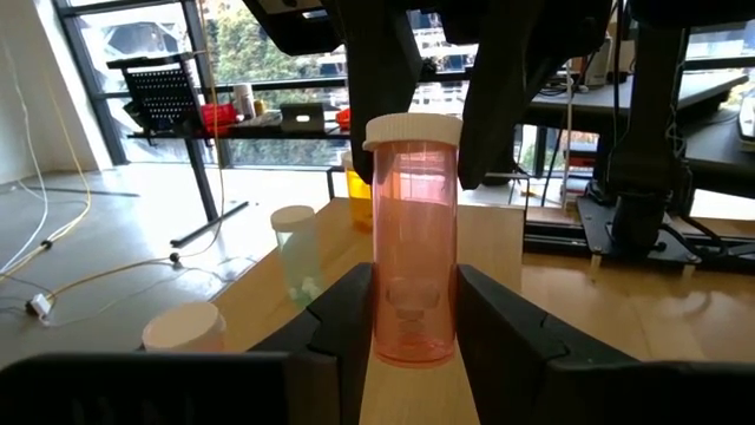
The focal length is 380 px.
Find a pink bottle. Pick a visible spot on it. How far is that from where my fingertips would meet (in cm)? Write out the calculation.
Where the fingertips would meet: at (416, 282), depth ≈ 11.0 cm
Pink bottle: at (413, 139), depth ≈ 9.7 cm
Ahead = object depth − fingertip depth = 9.7 − 11.0 = -1.3 cm
Right of the fingertips ≈ -0.2 cm
Down from the fingertips ≈ -3.8 cm
Straight-line distance = √(ahead² + right² + down²) = √((-1.3)² + (-0.2)² + (-3.8)²) = 4.0 cm
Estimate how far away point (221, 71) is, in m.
3.514
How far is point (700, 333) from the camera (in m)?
0.401
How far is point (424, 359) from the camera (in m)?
0.098
